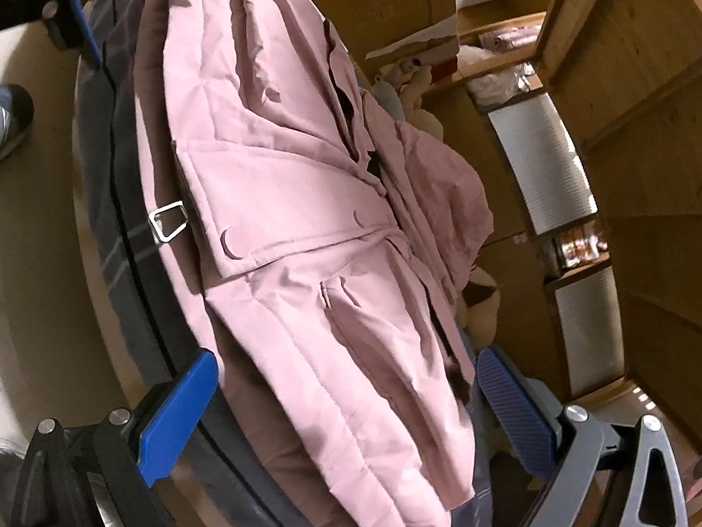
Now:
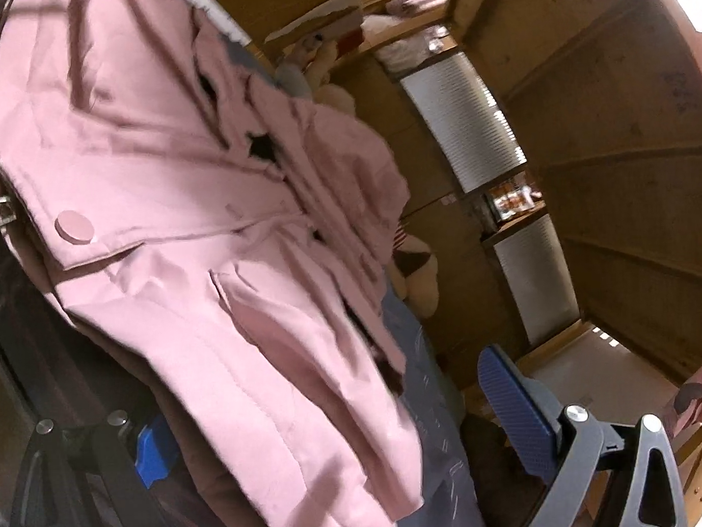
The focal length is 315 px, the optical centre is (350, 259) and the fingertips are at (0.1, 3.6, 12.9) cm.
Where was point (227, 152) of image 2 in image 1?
[356, 163]
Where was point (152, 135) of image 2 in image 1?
[306, 138]
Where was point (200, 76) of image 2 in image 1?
[337, 90]
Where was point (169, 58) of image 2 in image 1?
[315, 70]
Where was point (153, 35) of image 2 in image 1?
[302, 45]
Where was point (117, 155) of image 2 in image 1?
[279, 154]
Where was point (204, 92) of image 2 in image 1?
[340, 105]
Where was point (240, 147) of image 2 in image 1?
[363, 160]
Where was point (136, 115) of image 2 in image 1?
[294, 119]
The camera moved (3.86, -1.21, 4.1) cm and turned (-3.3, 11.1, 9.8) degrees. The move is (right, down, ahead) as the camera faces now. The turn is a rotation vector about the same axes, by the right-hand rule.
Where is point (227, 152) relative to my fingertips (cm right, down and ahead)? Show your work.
Match in image 1: (356, 163)
Lens distortion: too large to triangulate
Depth ~ 25.4 cm
Right of the camera ~ -10.9 cm
Down from the camera ~ -9.5 cm
Offset = (right, down, depth) - fingertips = (-10.9, -9.5, 25.4) - (0.1, 3.6, 12.9) = (-11.0, -13.1, 12.5) cm
Would the fingertips close on that exact spot? no
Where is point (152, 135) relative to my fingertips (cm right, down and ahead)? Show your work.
Match in image 1: (306, 138)
Lens distortion: too large to triangulate
Depth ~ 16.1 cm
Right of the camera ~ -12.7 cm
Down from the camera ~ -7.9 cm
Offset = (right, down, depth) - fingertips = (-12.7, -7.9, 16.1) - (0.1, 3.6, 12.9) = (-12.8, -11.5, 3.2) cm
Would the fingertips close on that exact spot? no
